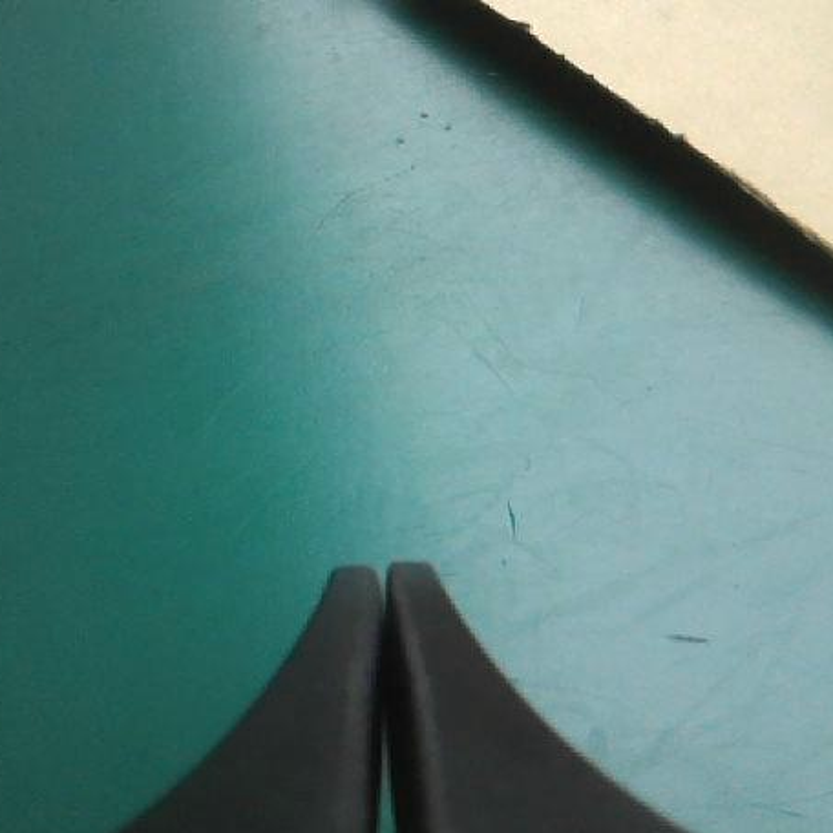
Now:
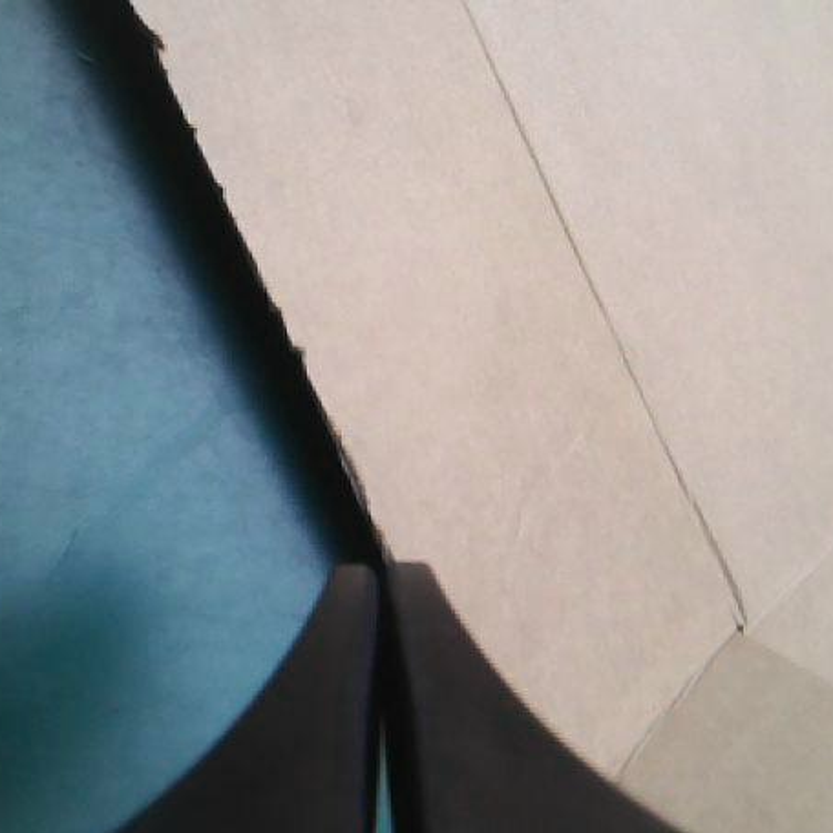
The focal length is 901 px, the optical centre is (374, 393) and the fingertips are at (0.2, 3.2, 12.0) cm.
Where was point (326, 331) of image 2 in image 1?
[696, 121]
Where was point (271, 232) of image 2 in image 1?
[633, 86]
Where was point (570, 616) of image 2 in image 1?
out of view
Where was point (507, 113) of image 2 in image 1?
out of view
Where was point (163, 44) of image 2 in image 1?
[528, 24]
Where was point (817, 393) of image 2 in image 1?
out of view
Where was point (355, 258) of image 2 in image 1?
[701, 81]
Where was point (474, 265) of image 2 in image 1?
[803, 57]
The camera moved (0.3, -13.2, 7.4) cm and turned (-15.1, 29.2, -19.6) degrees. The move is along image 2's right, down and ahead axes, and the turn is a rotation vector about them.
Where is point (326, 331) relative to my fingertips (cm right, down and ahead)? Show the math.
Match in image 1: (696, 121)
Lens distortion: small
Corrected for the turn = (696, 121) rotated by (15.1, -29.2, 19.6) degrees = (354, -80)
Disparity in y = -80 - 331 = -411 px
Pixels from centre = -80 - 393 = -473 px
Depth = (focal length * move down - pixels from centre * move ahead) / disparity = (901 * (-13.2) - (-473) * 7.4) / (-411) = (-11893.2 - (-3500.2)) / (-411) = -8393 / (-411) = 20.4 cm
Right of the camera = (x - centre x) * depth / focal length = (326 - 374) * 20.4 / 901 = -1.1 cm
Down from the camera = (y - centre y) * depth / focal length = (331 - 393) * 20.4 / 901 = -1.4 cm
Offset = (right, down, depth) - fingertips = (-1.1, -1.4, 20.4) - (0.2, 3.2, 12.0) = (-1.3, -4.6, 8.4) cm
If I closed now, would that point be between the fingertips? no
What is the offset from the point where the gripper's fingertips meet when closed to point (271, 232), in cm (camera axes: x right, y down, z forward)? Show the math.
Match in image 1: (633, 86)
Lens distortion: small
Corrected for the turn = (633, 86) rotated by (15.1, -29.2, 19.6) degrees = (313, -152)
Disparity in y = -152 - 232 = -384 px
Pixels from centre = -152 - 393 = -545 px
Depth = (focal length * move down - pixels from centre * move ahead) / disparity = (901 * (-13.2) - (-545) * 7.4) / (-384) = (-11893.2 - (-4033)) / (-384) = -7860.2 / (-384) = 20.5 cm
Right of the camera = (x - centre x) * depth / focal length = (271 - 374) * 20.5 / 901 = -2.3 cm
Down from the camera = (y - centre y) * depth / focal length = (232 - 393) * 20.5 / 901 = -3.7 cm
Offset = (right, down, depth) - fingertips = (-2.3, -3.7, 20.5) - (0.2, 3.2, 12.0) = (-2.5, -6.9, 8.5) cm
If I closed now, would that point be between the fingertips? no
